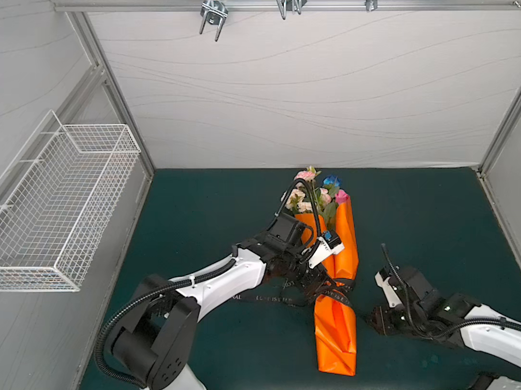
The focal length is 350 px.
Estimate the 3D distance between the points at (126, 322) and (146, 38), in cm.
75.4
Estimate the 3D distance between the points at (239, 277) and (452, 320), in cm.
36.8
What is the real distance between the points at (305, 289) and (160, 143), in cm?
73.6
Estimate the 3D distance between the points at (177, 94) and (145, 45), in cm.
15.3
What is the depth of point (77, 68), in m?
0.882
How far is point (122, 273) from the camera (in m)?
0.986
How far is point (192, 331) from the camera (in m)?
0.466
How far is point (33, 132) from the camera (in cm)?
69.0
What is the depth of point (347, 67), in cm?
98.0
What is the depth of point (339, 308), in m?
0.855
